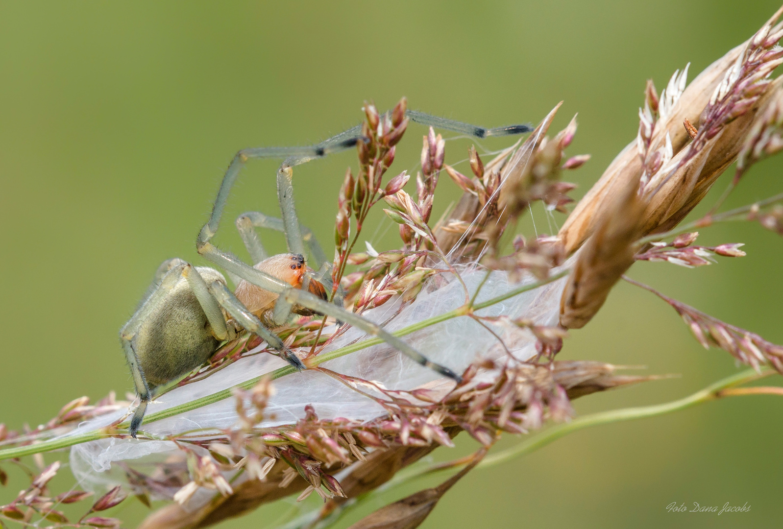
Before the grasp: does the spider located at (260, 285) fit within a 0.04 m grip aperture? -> yep
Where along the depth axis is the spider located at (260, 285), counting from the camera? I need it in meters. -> I'd say 0.043 m.
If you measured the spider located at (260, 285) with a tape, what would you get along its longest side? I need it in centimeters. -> Approximately 2.9 cm.
